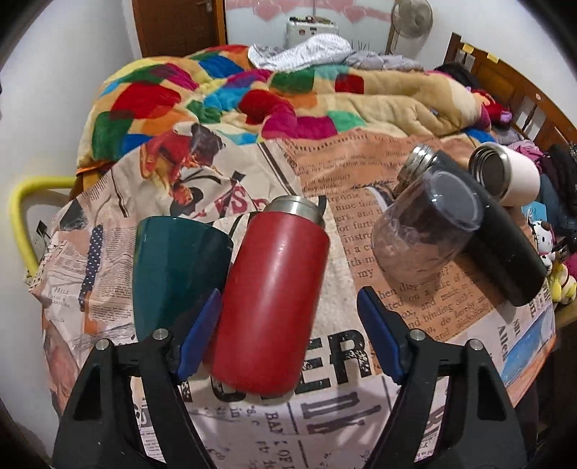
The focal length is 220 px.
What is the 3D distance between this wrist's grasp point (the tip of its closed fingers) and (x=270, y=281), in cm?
1.7

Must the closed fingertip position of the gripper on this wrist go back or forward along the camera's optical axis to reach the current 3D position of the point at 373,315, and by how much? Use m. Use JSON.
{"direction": "back", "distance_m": 0.044}

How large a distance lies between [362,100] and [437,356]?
1.861 ft

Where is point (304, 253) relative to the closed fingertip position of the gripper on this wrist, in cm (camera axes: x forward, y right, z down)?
(0.1, 0.9, -2.3)

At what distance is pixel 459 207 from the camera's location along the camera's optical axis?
4.36 inches

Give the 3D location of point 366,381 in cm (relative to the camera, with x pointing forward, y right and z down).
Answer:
(13.3, 5.8, 11.2)

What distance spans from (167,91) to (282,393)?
23.17 inches

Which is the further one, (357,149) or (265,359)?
(357,149)

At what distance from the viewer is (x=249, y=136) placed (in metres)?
0.39

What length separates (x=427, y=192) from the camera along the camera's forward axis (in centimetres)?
11.6

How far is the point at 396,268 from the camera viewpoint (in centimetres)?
16.2

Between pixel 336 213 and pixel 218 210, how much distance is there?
14.3cm

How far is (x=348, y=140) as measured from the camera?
0.36 metres

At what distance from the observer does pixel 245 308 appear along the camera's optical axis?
0.367 ft

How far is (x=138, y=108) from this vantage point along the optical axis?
33.8 cm

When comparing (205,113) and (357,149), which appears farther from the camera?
(205,113)

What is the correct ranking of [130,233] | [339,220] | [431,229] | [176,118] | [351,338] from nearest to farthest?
[431,229] < [351,338] < [339,220] < [130,233] < [176,118]

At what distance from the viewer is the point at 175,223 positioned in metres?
0.12

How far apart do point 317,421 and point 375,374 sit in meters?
0.06

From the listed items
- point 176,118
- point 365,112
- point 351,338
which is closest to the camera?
point 351,338

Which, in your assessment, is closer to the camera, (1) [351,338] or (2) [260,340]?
(2) [260,340]

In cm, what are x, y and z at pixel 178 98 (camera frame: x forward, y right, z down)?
(40.5, -26.2, -31.5)

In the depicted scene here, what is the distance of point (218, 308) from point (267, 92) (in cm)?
50.5

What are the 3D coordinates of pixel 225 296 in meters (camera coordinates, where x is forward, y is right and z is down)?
(0.121, -0.037, 0.037)

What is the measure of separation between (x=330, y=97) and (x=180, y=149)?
0.38 meters

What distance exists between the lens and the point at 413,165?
177 millimetres

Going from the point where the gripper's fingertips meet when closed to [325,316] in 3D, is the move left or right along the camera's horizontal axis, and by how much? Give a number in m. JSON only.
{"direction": "right", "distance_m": 0.028}
